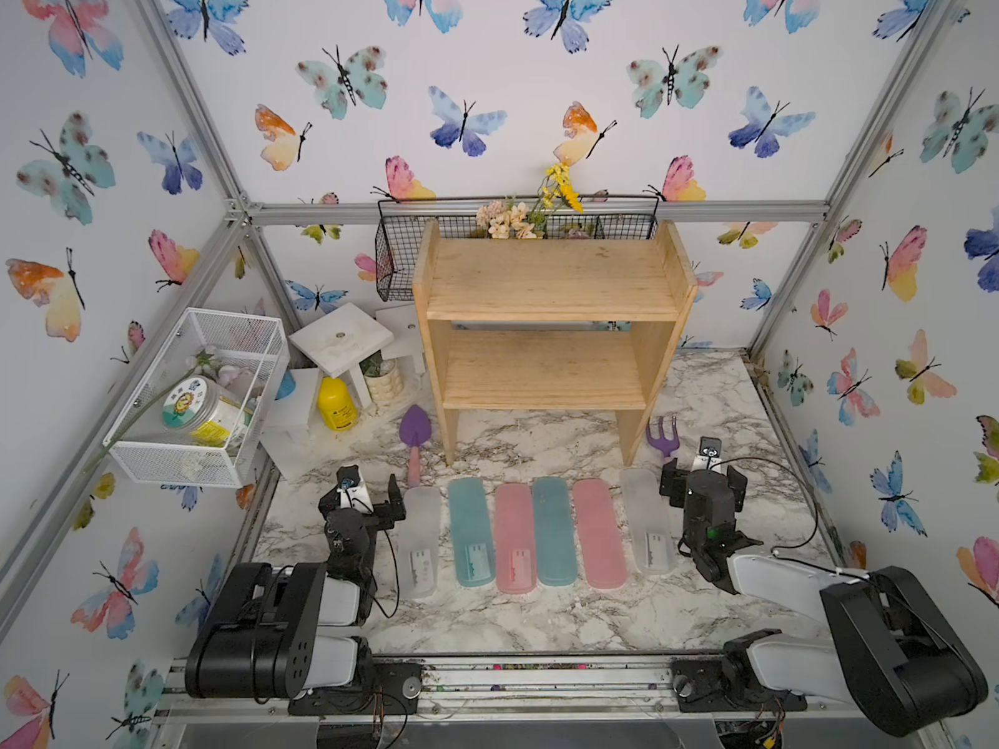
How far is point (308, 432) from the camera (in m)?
1.048
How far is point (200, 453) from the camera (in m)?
0.668
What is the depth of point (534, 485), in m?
0.979
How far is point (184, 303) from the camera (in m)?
0.763
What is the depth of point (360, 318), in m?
0.988
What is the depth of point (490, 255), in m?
0.791
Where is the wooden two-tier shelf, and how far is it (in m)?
(465, 288), 0.730 m
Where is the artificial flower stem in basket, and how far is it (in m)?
(222, 374), 0.766 m
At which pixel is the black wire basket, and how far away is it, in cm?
(395, 244), 98.8 cm
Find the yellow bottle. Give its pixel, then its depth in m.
(336, 405), 0.994 m
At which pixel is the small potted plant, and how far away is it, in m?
(383, 377), 1.065 m
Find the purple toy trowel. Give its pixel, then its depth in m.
(415, 425), 1.094 m
